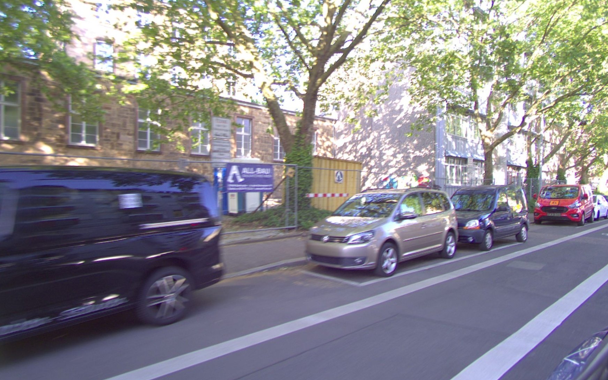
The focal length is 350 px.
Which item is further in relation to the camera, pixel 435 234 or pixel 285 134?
pixel 285 134

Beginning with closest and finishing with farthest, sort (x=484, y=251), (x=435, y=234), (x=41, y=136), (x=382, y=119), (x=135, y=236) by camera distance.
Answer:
(x=135, y=236) < (x=435, y=234) < (x=484, y=251) < (x=41, y=136) < (x=382, y=119)

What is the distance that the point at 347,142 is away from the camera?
1282 inches

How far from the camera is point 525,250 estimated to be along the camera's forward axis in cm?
903

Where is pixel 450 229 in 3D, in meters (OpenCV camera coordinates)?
(3.62, 0.94, 8.65)

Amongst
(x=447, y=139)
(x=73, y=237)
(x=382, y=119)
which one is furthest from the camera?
(x=382, y=119)

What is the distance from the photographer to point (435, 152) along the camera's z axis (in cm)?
2614

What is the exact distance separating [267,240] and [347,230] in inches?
143

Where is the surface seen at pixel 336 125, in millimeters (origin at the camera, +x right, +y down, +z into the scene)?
(3170, -6034, 33544)

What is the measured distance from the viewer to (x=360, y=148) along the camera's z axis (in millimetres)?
31450

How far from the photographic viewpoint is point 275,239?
9516 millimetres

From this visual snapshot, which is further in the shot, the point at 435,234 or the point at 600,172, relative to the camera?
the point at 600,172

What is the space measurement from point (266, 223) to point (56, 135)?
15378 millimetres

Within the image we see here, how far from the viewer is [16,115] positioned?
1787cm

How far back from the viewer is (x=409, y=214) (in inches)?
267

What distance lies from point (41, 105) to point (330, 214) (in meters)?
18.9

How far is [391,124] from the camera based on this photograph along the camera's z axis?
2891 centimetres

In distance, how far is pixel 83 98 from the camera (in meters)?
16.1

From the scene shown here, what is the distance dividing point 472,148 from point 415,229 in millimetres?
25030

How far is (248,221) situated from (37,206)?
27.0 feet

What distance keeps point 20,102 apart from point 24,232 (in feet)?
65.0

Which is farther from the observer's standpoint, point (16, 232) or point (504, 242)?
point (504, 242)

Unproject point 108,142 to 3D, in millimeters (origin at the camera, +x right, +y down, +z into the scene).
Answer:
(-11703, -2742, 20555)
